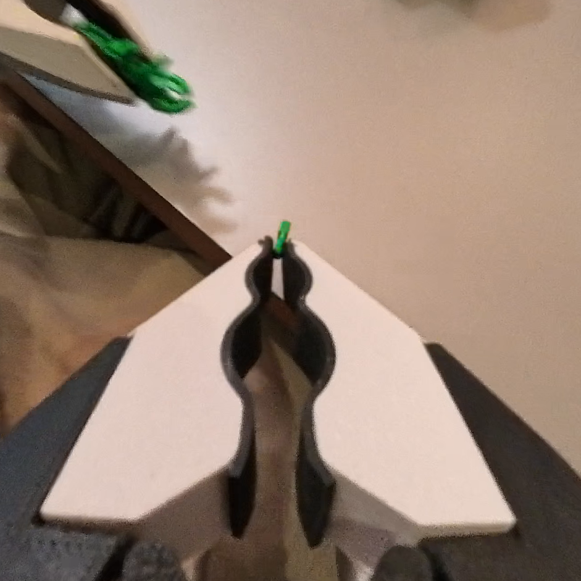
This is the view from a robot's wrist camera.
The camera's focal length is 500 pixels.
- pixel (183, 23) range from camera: 23.2 centimetres.
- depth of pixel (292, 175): 19.0 centimetres.
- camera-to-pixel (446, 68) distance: 20.7 centimetres.
